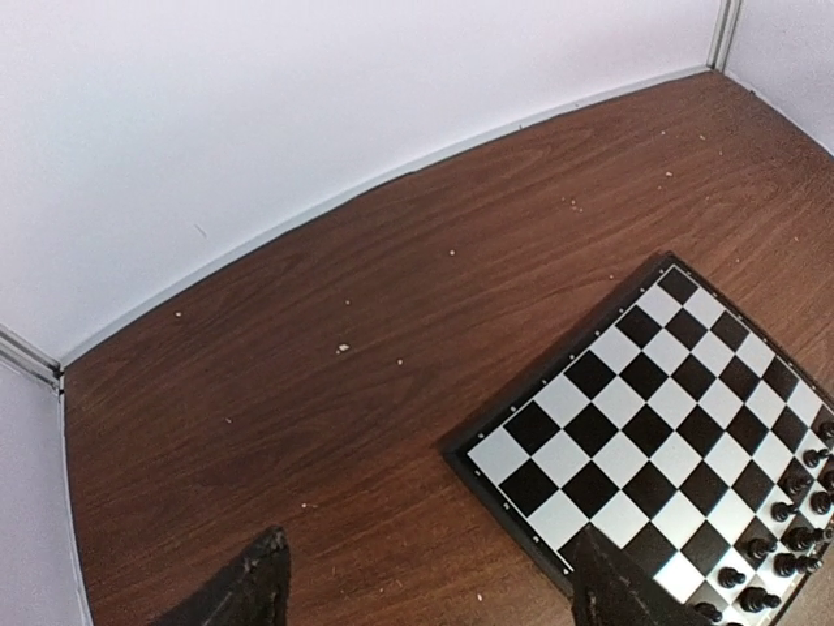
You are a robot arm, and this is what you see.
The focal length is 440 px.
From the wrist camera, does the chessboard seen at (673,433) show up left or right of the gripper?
Right
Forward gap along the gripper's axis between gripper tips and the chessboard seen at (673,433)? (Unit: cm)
17.0 centimeters
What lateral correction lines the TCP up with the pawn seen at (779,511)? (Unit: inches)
Right: 10.3 inches
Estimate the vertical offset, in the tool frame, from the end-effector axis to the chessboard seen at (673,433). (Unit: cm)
Down: 10.7 centimeters
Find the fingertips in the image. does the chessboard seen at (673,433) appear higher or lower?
Higher
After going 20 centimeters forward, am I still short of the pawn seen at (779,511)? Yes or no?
No
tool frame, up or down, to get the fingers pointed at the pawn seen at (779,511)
Down
